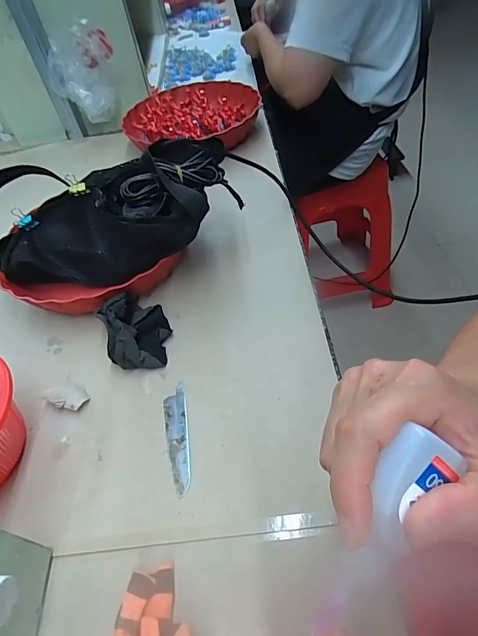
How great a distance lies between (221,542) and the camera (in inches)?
11.76

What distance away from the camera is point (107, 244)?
1.488ft

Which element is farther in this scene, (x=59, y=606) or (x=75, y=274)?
(x=75, y=274)

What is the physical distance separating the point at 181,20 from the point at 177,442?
4.567 ft

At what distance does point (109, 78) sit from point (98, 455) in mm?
685

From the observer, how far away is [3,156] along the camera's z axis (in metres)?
0.81

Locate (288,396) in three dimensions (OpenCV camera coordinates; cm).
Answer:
(4.6, 7.2, 36.9)

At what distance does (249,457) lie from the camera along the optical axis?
0.34 meters

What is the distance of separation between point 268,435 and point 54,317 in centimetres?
28.7

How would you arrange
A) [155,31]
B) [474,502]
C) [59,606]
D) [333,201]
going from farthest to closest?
[155,31] > [333,201] > [59,606] > [474,502]

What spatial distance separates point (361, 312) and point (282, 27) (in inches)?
32.25

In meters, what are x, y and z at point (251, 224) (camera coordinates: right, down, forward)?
(0.017, -0.123, 0.527)

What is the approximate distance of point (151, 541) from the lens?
30.4cm

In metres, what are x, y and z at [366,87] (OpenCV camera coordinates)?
(0.251, -0.457, 0.791)

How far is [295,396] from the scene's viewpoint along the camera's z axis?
0.37m

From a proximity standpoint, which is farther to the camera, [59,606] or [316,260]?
[316,260]

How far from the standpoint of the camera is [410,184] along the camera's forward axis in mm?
1760

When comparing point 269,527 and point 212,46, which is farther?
point 212,46

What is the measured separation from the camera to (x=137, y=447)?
35.9 cm

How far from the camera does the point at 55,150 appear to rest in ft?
2.53

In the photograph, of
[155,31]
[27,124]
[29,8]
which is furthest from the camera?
[155,31]

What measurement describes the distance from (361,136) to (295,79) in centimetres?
20.5

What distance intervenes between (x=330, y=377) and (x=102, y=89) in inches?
27.15
